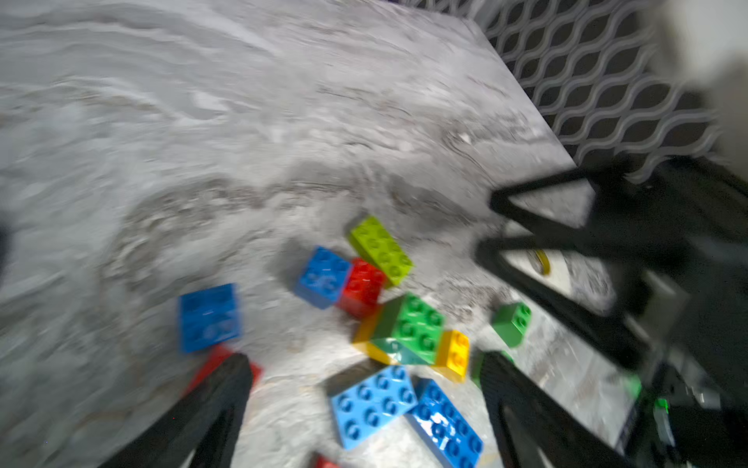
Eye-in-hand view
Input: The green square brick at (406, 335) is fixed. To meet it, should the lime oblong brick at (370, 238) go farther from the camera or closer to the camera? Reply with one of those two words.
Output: Closer
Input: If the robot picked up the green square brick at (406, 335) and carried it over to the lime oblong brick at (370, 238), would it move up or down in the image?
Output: Up
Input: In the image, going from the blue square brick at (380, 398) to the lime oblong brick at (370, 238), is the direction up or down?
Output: Up
